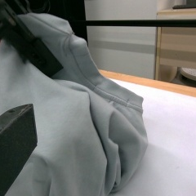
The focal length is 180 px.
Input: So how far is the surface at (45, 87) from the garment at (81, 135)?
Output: 61 millimetres
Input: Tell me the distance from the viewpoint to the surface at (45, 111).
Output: 163 millimetres
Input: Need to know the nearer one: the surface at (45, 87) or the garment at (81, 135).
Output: The garment at (81, 135)
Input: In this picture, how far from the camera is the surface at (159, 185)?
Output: 215 millimetres
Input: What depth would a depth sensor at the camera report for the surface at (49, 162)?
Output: 121 millimetres
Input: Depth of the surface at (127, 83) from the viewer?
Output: 500 millimetres
